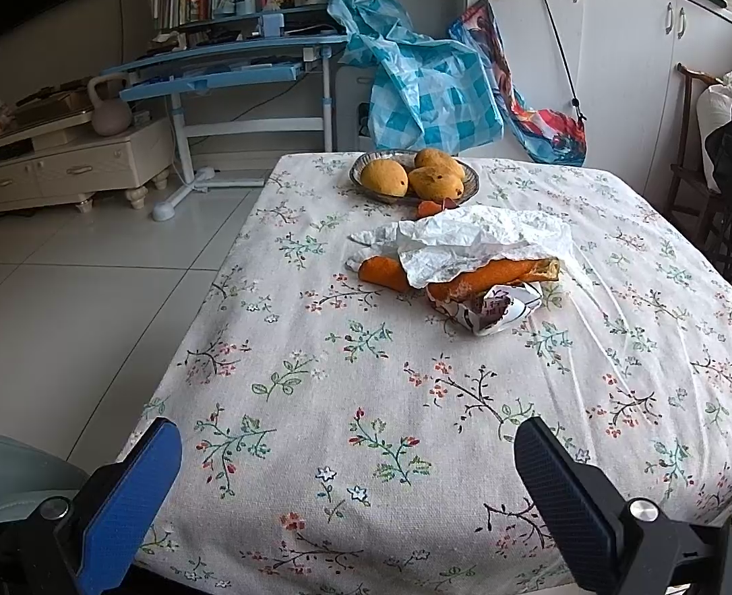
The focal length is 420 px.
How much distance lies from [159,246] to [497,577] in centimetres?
131.3

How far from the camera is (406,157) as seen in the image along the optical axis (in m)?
0.497

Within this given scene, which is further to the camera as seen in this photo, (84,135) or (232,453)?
(84,135)

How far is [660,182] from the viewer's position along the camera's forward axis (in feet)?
4.272

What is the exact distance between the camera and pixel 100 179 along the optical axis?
1.350 metres

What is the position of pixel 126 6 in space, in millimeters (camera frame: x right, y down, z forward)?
(-1012, -1273, 1239)

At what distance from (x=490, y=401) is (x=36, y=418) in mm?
939

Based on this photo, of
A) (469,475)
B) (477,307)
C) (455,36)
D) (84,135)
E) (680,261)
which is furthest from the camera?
(84,135)

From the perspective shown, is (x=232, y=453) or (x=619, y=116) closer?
(x=232, y=453)

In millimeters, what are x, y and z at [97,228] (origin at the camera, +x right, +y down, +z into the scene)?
(-1026, -273, 1340)

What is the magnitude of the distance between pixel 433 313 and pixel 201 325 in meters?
0.170

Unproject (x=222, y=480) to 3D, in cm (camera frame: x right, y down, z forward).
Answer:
(-6.9, 8.9, 18.0)

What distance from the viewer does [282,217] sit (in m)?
0.404

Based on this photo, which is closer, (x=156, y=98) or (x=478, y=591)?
(x=478, y=591)

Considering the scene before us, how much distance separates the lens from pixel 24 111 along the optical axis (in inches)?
50.95

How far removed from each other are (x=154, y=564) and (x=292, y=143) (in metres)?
1.590

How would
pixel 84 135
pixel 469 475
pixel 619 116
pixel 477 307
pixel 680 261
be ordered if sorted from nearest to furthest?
pixel 469 475 → pixel 477 307 → pixel 680 261 → pixel 619 116 → pixel 84 135

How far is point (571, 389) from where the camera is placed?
23.7 centimetres

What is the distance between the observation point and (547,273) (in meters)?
0.277

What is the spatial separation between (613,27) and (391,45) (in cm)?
78.8

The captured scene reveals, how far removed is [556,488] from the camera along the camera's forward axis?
81mm

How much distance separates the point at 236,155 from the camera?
1.620m

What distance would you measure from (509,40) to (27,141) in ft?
6.668
